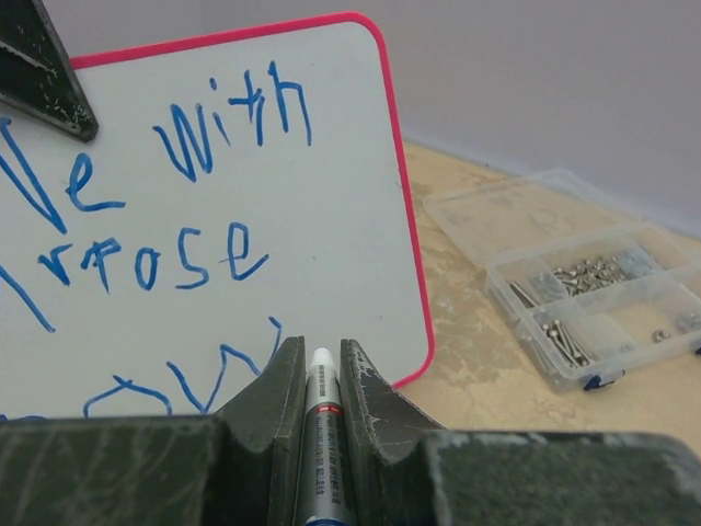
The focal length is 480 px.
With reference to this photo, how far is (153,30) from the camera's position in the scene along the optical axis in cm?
73.4

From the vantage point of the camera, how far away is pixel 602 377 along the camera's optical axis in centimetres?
38.5

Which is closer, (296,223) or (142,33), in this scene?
(296,223)

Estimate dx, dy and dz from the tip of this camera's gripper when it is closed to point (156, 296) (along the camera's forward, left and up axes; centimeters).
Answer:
(14.0, 11.2, 0.8)

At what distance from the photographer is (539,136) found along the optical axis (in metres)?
0.602

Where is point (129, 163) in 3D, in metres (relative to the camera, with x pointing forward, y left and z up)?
(0.263, 0.125, 0.056)

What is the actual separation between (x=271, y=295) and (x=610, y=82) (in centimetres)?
44.5

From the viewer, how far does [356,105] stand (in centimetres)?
31.8

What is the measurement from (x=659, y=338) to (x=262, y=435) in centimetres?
46.5

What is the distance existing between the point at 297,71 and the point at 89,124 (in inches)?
4.94

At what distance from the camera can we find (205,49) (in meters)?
0.270

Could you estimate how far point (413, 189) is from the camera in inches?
23.72

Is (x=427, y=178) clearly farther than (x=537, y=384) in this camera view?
Yes

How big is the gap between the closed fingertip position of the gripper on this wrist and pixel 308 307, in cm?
19.9

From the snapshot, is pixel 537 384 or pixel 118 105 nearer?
pixel 118 105

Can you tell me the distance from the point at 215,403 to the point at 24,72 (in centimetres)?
22.3

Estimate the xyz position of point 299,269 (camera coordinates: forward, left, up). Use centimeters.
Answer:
(33.3, 3.6, -0.4)

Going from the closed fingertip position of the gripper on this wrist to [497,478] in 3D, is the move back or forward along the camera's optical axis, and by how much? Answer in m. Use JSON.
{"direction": "back", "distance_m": 0.116}

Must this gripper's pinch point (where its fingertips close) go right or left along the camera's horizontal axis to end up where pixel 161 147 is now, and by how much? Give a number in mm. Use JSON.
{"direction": "left", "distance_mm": 101}

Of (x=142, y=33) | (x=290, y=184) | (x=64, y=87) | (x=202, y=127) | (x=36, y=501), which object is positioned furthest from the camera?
(x=142, y=33)

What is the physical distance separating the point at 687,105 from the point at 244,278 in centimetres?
48.4

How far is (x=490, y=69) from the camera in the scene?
58.8 cm

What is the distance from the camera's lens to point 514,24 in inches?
21.38

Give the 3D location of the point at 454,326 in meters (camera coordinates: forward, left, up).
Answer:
(0.452, -0.097, -0.060)

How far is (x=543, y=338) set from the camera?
410 mm

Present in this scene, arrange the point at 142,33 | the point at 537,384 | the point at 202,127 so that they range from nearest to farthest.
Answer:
the point at 202,127
the point at 537,384
the point at 142,33

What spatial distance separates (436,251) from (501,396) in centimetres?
17.7
